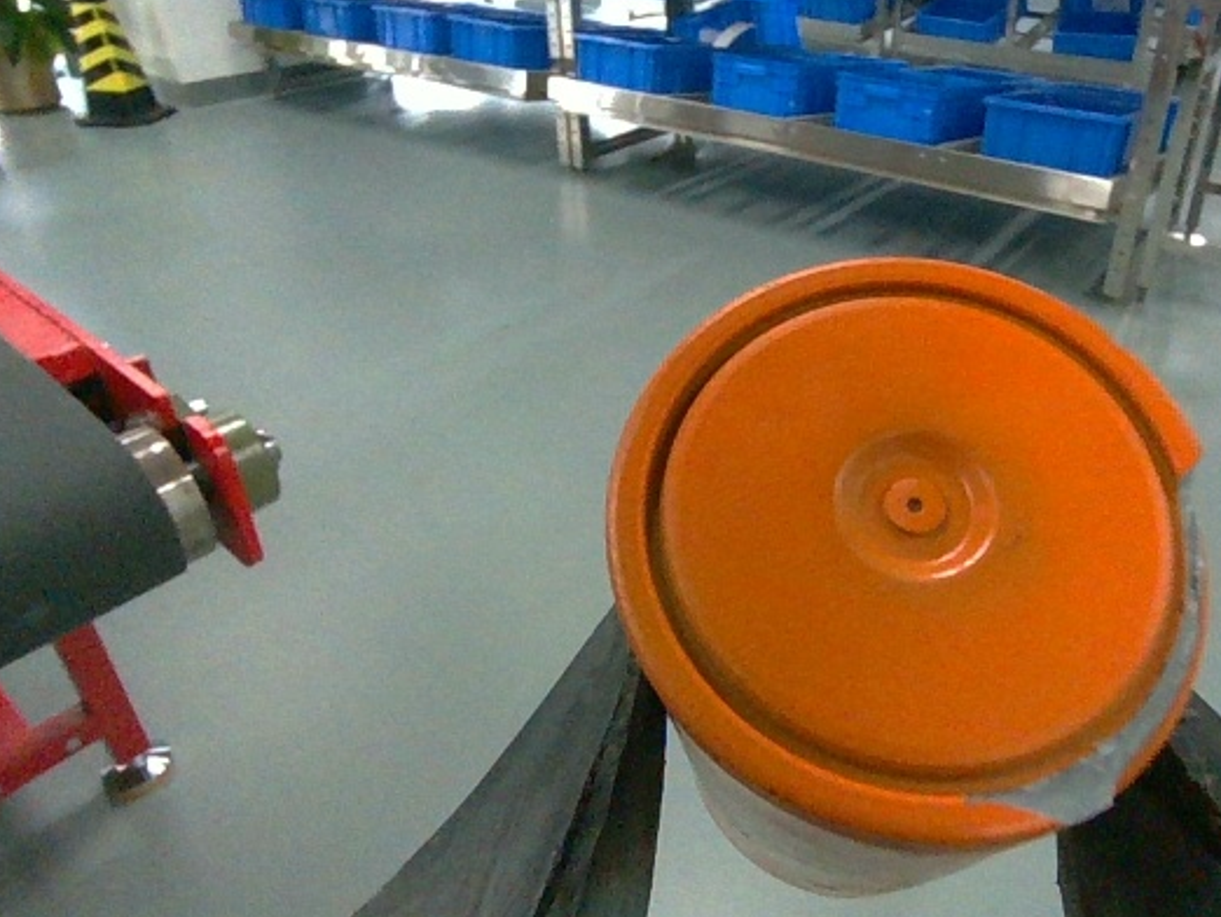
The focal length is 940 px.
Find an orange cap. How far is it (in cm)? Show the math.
Location: (897, 541)
Opposite edges: (638, 412), (1163, 674)
Span in the image = sqrt((1163 - 638)^2 + (674 - 412)^2) = 587 px
Physical span ≈ 4.1 cm
Depth = focal length * physical span / span in the image = 940 * 4.1 / 587 = 6.6 cm
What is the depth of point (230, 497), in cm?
53.6
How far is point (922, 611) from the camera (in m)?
0.065
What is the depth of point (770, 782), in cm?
6.4
